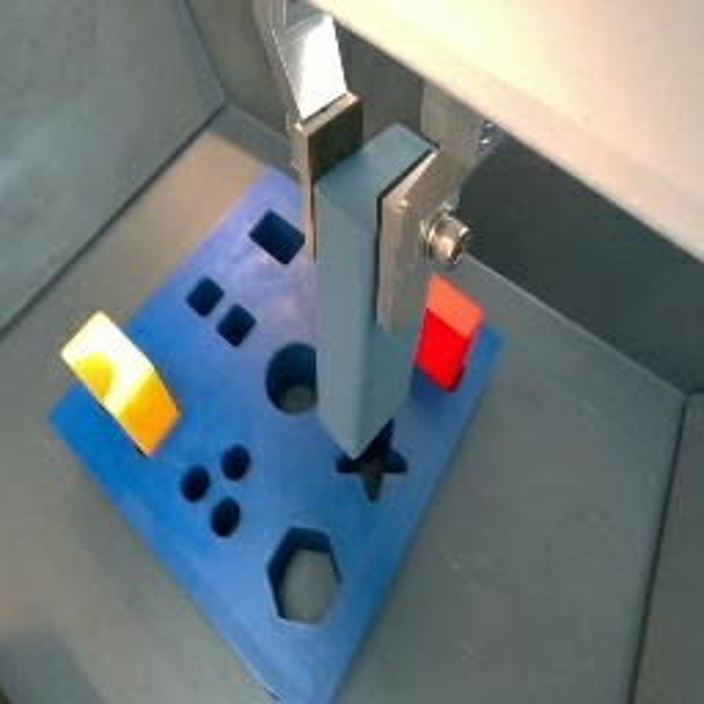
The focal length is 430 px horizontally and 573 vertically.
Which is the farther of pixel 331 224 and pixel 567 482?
pixel 567 482

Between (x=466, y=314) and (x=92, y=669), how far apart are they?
290 mm

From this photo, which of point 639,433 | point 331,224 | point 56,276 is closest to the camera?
point 331,224

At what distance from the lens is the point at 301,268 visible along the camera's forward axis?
1.099 ft

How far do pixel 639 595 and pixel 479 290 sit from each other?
0.690ft

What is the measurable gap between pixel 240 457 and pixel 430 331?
0.140 meters

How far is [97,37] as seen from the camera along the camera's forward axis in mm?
409

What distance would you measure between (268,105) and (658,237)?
0.371 meters

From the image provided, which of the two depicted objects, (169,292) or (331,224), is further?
(169,292)

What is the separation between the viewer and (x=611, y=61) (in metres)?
0.061

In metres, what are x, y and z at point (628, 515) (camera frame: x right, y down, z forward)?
(0.209, 0.090, 0.313)

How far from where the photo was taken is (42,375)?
1.154 ft

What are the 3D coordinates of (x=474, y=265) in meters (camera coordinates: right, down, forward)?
(0.122, -0.061, 0.402)

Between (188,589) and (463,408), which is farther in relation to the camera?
(463,408)

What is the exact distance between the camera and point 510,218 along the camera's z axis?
14.44 inches

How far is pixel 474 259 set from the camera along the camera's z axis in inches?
15.92

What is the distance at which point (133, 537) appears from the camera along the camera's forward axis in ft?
0.995

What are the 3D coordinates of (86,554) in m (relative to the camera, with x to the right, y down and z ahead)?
(-0.181, 0.107, 0.298)

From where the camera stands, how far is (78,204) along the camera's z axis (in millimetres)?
398

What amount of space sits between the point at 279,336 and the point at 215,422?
2.49 inches

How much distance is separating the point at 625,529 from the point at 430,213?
29.0 cm

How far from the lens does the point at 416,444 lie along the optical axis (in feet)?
0.919

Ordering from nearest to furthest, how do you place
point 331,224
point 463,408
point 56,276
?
point 331,224
point 463,408
point 56,276
